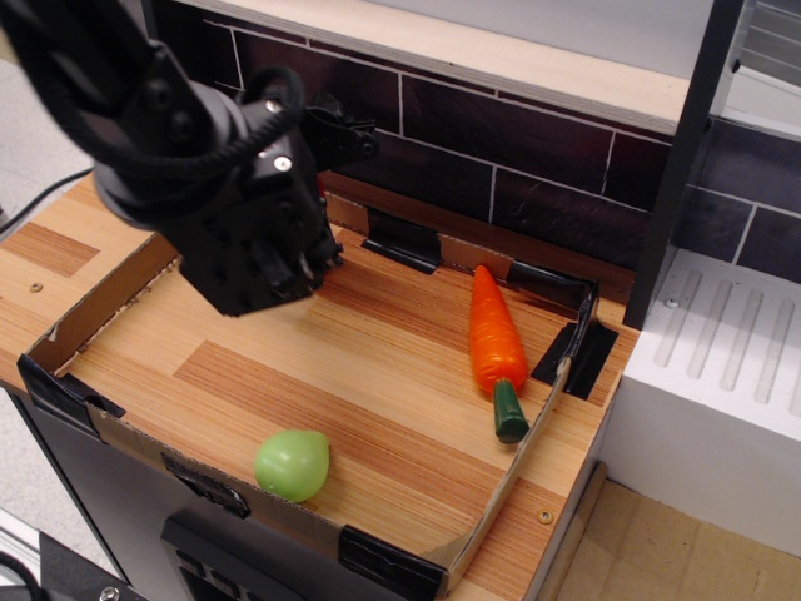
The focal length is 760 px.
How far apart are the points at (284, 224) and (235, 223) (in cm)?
1.6
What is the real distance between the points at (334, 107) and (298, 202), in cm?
17.9
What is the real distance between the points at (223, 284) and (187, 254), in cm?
2.5
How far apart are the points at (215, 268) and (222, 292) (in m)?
0.02
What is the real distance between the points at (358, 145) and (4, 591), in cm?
24.6
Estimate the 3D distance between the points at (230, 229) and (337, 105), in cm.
18.0
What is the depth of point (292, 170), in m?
0.23
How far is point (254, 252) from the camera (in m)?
0.26
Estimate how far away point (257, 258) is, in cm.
25.9
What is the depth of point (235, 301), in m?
0.28
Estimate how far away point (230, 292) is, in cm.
27.6
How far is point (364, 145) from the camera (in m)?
0.39
